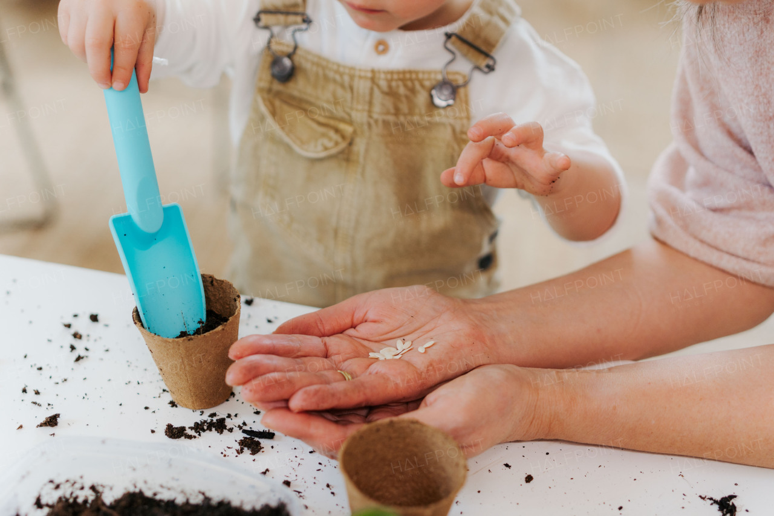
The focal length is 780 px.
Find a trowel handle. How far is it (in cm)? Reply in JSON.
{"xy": [134, 155], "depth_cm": 48.4}
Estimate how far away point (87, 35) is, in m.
0.476
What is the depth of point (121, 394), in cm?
51.4
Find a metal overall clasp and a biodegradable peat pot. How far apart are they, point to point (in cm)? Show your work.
Metal overall clasp: pixel (450, 87), depth ≈ 62.9 cm
Biodegradable peat pot: pixel (198, 351), depth ≈ 47.6 cm
Difference across the image ≈ 25.6 cm
Depth difference = 62.9 − 47.6 = 15.3 cm
Distance = √(difference across the image² + depth difference²) = √(25.6² + 15.3²) = 29.8 cm
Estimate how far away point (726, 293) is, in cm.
58.6
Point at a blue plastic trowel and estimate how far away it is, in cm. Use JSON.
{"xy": [151, 228], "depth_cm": 50.4}
